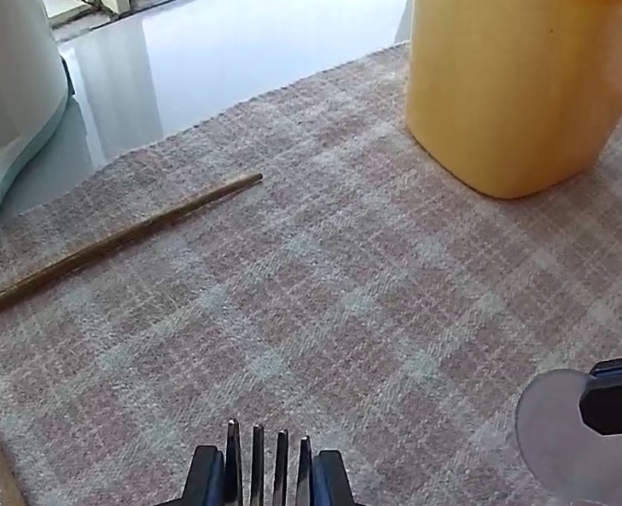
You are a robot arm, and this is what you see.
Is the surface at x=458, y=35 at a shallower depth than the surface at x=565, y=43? No
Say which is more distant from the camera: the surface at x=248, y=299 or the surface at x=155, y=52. The surface at x=155, y=52
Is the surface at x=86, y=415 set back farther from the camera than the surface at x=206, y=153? No
